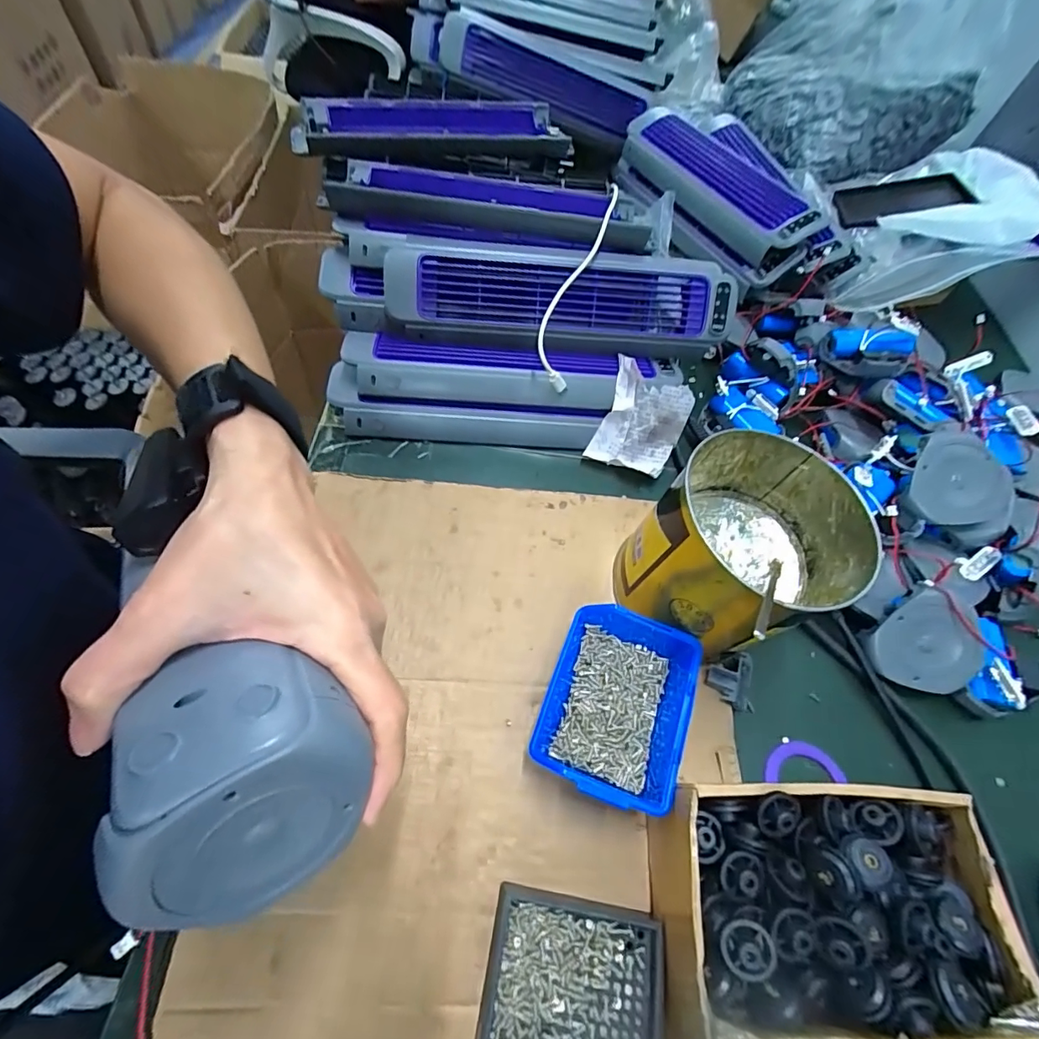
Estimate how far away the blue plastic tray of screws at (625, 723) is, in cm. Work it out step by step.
Endpoints: (653, 621), (591, 798)
Real span ≈ 12.2 cm
Span in pixels = √((653 - 591)² + (798 - 621)²) = 188 px
Focal length ≈ 480 px
Depth = focal length · real span / span in pixels = 480 · 12.2 / 188 = 31.1 cm
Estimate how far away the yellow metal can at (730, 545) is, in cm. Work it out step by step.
Endpoints: (846, 476), (706, 661)
Real span ≈ 16.1 cm
Span in pixels = √((846 - 706)² + (661 - 476)²) = 232 px
Depth = focal length · real span / span in pixels = 480 · 16.1 / 232 = 33.3 cm
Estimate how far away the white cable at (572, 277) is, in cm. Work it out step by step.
Endpoints: (612, 183), (555, 392)
Real span ≈ 18.0 cm
Span in pixels = √((612 - 555)² + (392 - 183)²) = 217 px
Depth = focal length · real span / span in pixels = 480 · 18.0 / 217 = 39.8 cm
